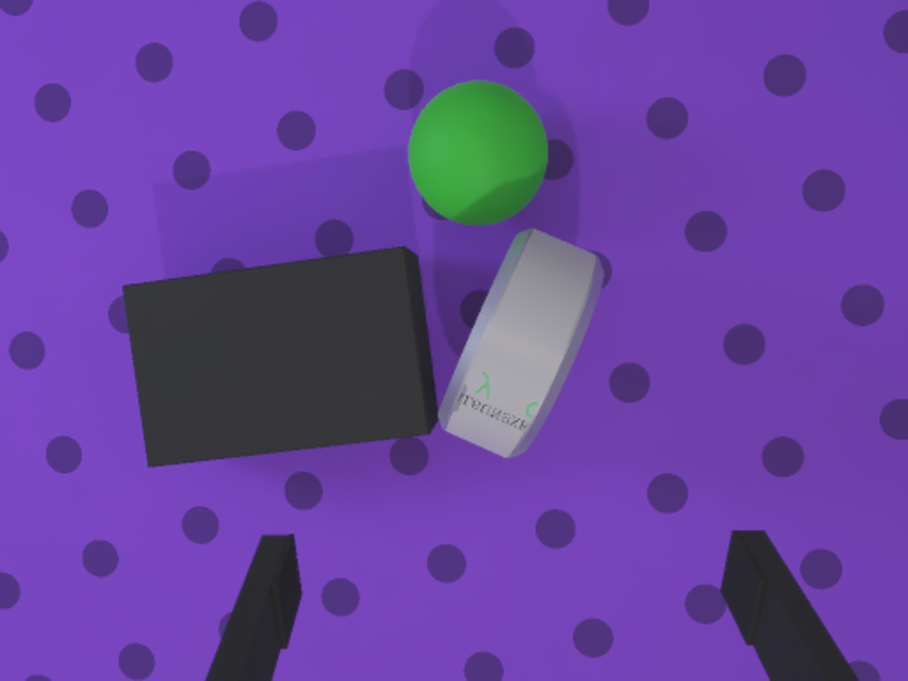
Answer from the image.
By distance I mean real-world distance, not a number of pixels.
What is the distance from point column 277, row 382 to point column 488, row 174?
4.6 inches

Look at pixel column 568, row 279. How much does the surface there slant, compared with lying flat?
41°

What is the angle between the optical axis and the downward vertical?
5°

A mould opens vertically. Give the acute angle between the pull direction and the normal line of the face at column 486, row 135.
8°

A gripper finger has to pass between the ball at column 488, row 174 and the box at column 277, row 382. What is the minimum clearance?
0.8 inches

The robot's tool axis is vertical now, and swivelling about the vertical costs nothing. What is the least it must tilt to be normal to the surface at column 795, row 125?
0°

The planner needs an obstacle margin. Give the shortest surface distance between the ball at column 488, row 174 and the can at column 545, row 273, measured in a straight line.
0.4 inches

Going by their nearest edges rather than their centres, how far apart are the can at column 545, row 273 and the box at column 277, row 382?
0.2 inches

